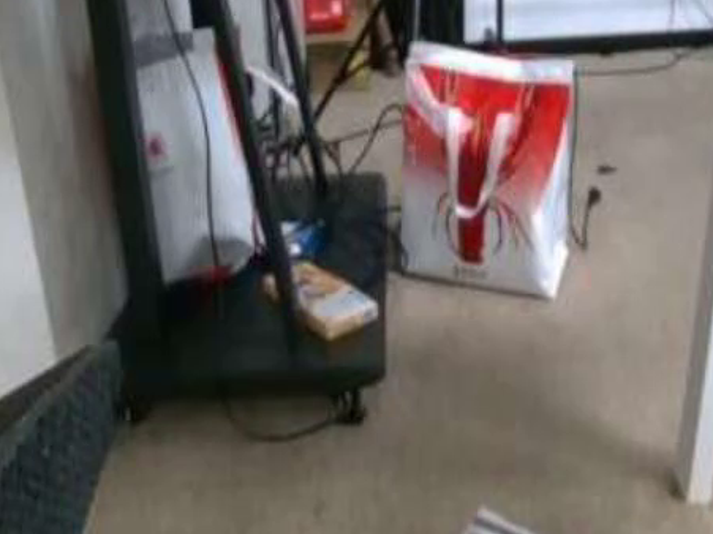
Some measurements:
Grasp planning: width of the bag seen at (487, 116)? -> The bag seen at (487, 116) has a width of 0.28 meters.
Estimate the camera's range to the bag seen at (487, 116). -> Relative to the camera, the bag seen at (487, 116) sits at a depth of 1.26 meters.
